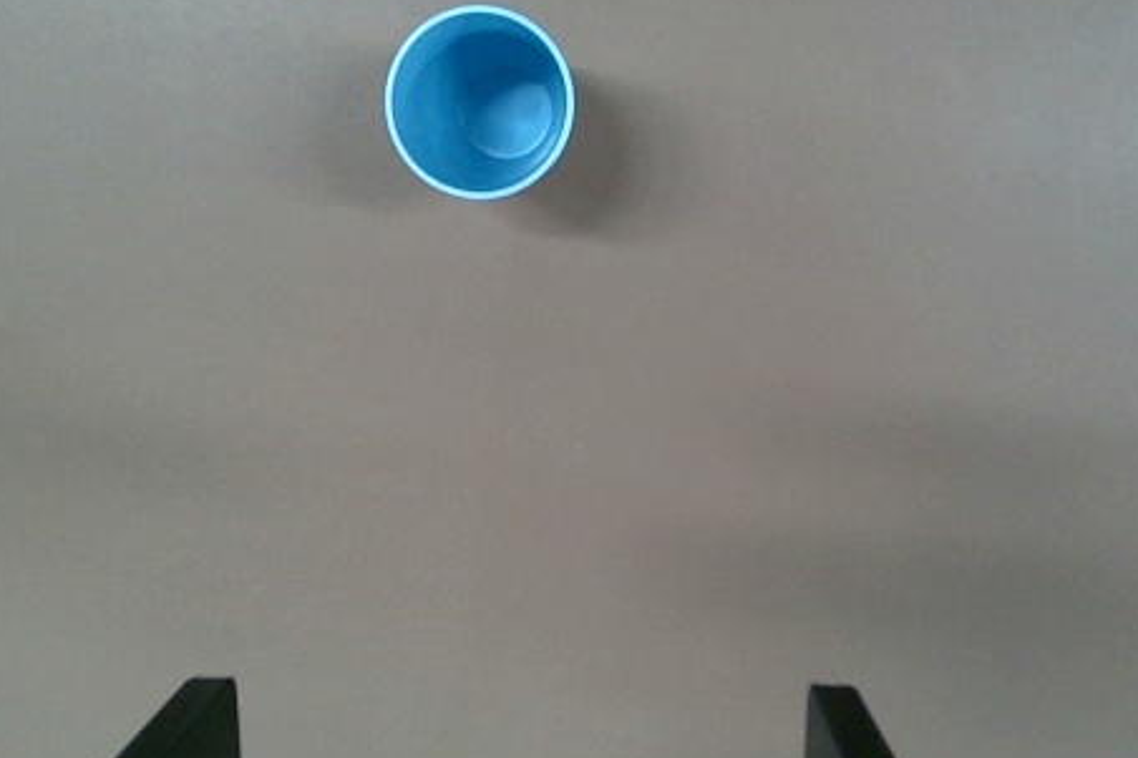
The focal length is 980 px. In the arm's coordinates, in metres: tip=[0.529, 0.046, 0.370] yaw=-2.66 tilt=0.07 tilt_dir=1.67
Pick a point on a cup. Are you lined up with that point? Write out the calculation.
Cup: at (479, 96)
Where the gripper would land: (586, 338)
Error right in the picture: about -0.054 m
Error up in the picture: about 0.128 m
Picture right, in the arm's axes = (cos(yaw), sin(yaw)) = (cos(-2.66), sin(-2.66)) = (-0.886, -0.463)
Picture up, in the arm's axes = (-sin(yaw), cos(yaw)) = (0.463, -0.886)
Move = error right * picture right + error up * picture up = -0.054 * (-0.886, -0.463) + 0.128 * (0.463, -0.886) = (0.107, -0.088) m
Target = tip + move = (0.529, 0.046) + (0.107, -0.088) = (0.636, -0.042) m
Length of the move = sqrt(0.107^2 + (-0.088)^2) = 0.139 m
Lined up (within 0.02 m)? 0.139 >= 0.02, so no
